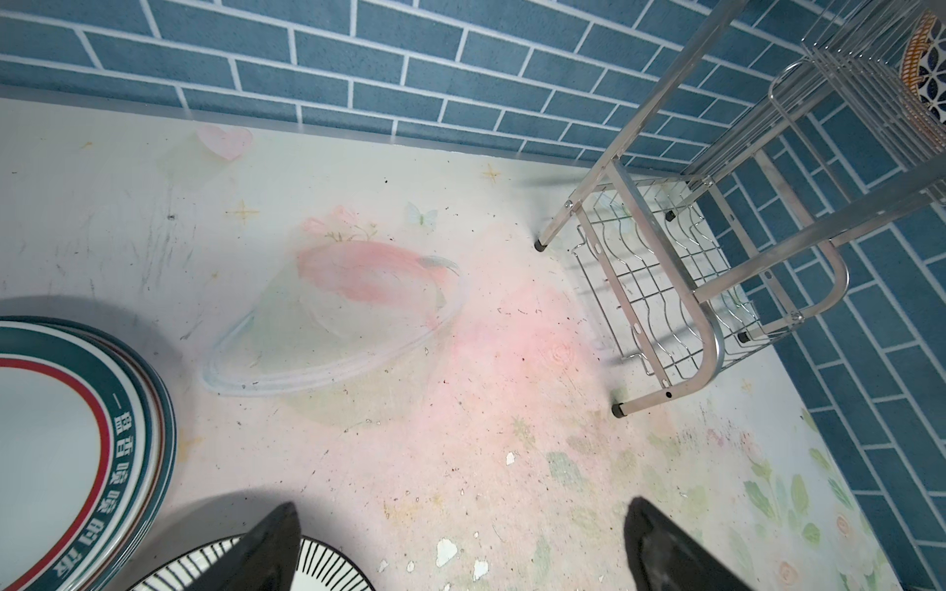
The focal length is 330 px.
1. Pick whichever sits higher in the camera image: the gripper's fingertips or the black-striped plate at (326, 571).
In the camera image, the gripper's fingertips appear higher than the black-striped plate at (326, 571).
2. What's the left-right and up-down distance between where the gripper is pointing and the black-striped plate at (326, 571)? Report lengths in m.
0.098 metres to the left and 0.173 metres down in the gripper frame.
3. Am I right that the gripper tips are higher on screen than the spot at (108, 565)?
Yes.
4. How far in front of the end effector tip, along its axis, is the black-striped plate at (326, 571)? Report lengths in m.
0.073 metres or so.
